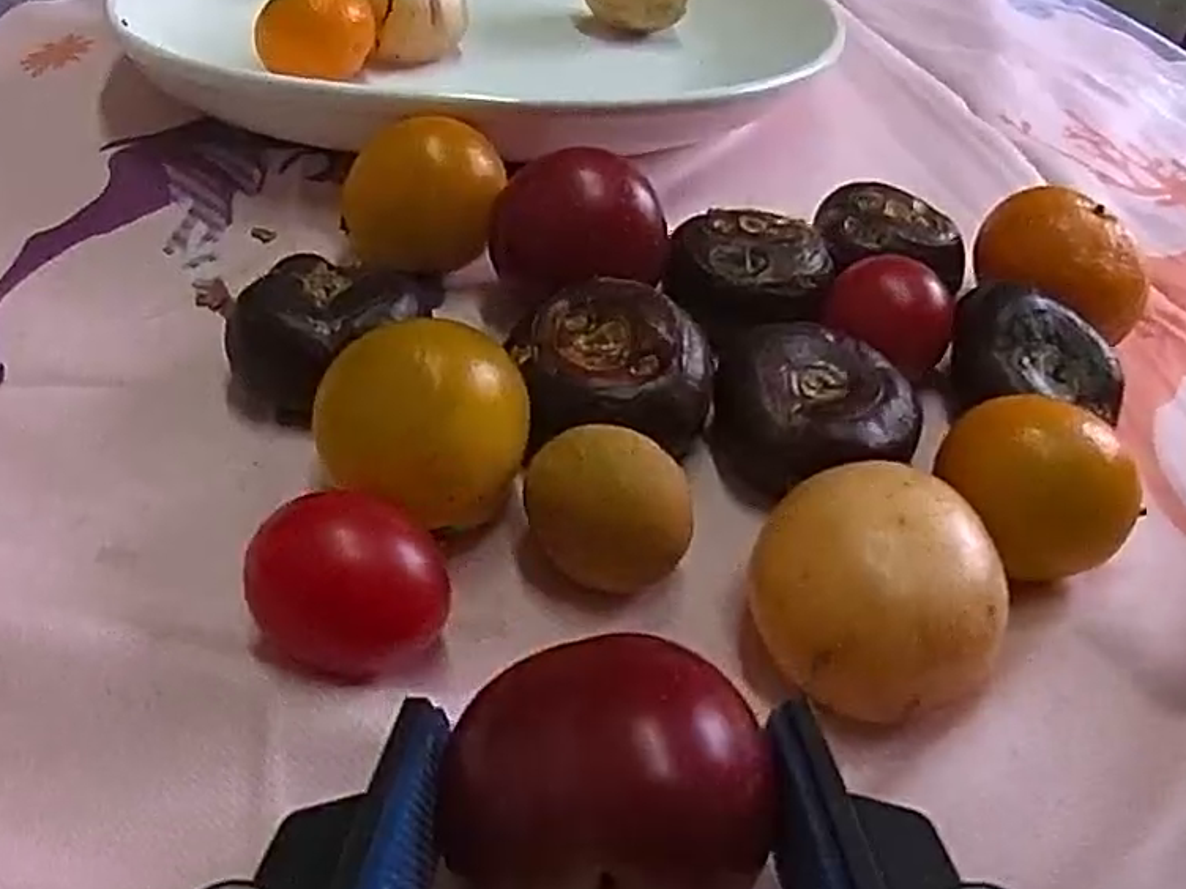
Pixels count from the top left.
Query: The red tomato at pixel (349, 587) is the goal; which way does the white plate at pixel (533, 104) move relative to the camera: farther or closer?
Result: Closer.
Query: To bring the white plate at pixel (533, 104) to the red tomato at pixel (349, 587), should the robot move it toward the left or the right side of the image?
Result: Left.
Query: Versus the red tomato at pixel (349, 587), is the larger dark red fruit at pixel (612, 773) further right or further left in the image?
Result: Right.
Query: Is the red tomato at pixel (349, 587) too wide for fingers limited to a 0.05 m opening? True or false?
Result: False.
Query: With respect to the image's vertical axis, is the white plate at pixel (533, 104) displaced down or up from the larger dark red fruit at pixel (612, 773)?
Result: Up.
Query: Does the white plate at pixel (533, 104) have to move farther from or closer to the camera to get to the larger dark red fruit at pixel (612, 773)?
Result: Closer.
